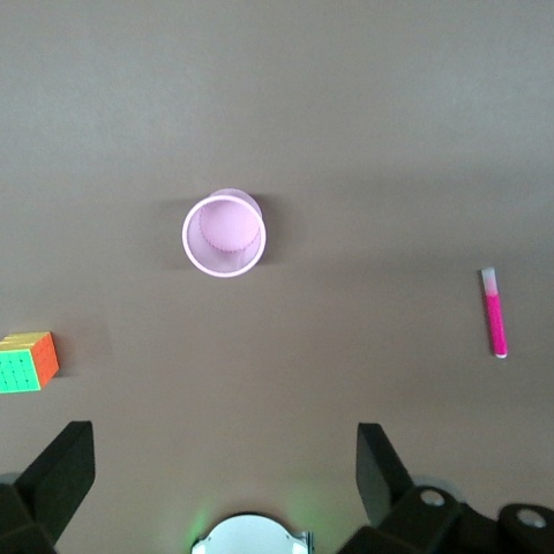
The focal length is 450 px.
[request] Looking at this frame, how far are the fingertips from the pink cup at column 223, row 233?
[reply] I estimate 42.6 cm.
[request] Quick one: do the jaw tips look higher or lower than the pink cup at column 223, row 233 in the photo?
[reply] The jaw tips are lower in the photo.
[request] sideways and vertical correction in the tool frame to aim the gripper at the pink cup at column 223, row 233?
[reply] It's 2.9 cm left and 8.7 cm up in the gripper's frame.
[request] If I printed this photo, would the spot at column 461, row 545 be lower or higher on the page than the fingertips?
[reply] In the photo, the spot at column 461, row 545 appears lower than the fingertips.
